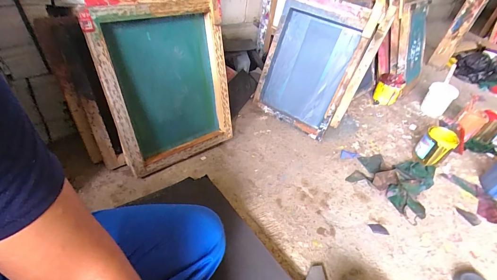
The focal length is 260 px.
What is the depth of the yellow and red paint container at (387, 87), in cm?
140.7
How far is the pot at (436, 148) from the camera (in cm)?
103.7
